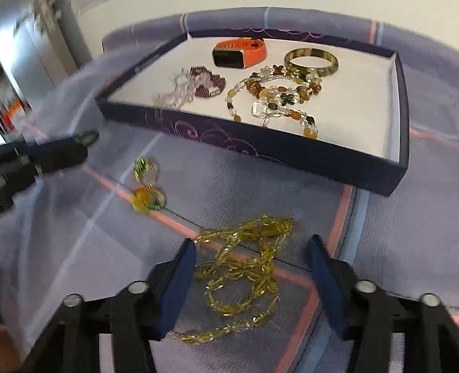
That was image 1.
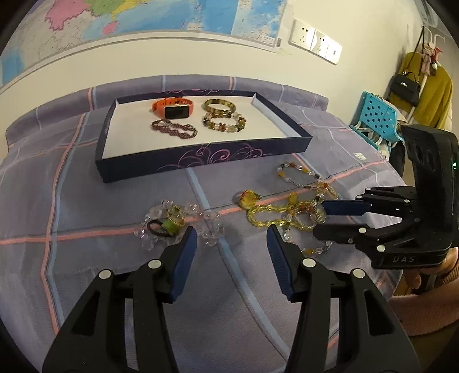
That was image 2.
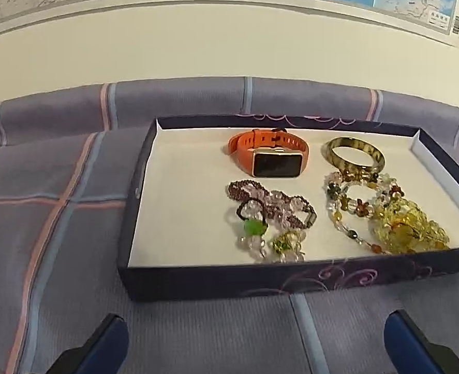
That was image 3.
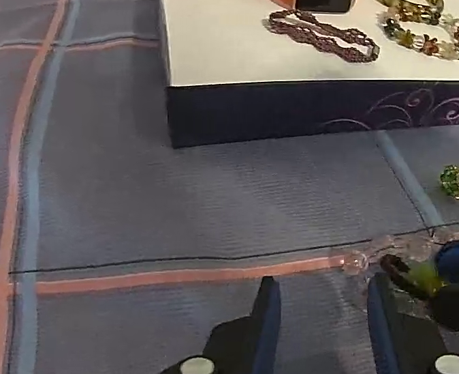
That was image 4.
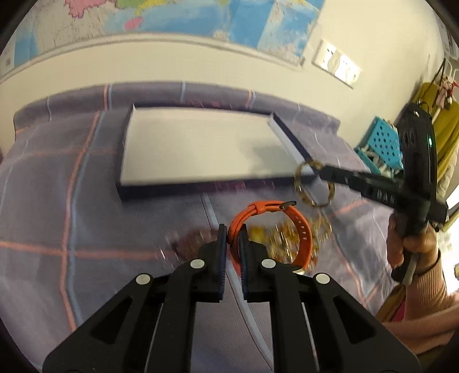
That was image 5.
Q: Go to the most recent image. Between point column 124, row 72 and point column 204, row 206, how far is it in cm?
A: It comes to 32.9 cm.
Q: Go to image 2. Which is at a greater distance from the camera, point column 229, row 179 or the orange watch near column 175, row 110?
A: It's the orange watch near column 175, row 110.
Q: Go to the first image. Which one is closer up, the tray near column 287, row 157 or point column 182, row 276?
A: Point column 182, row 276 sits closer.
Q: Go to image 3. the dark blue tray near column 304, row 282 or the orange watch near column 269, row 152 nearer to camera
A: It looks like the dark blue tray is nearer.
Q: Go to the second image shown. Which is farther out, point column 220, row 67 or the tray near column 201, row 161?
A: Farther: point column 220, row 67
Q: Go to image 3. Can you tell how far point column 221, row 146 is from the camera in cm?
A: 30.9 cm or so.
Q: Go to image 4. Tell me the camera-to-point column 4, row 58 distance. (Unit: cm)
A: The depth is 21.4 cm.
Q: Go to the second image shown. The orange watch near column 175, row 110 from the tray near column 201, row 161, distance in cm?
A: Estimated: 11.9 cm.
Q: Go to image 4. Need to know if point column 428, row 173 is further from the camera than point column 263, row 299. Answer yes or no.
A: yes
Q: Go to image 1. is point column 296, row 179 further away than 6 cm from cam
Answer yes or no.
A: yes
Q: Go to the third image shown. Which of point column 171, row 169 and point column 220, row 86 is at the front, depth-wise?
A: point column 171, row 169
